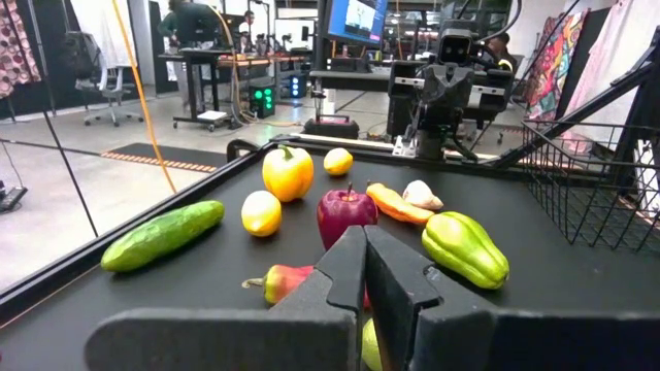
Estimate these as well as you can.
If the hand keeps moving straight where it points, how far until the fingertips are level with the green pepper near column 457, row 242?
22.8 cm
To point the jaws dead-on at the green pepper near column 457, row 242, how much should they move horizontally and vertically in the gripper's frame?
12.6 cm to the right and 12.6 cm down
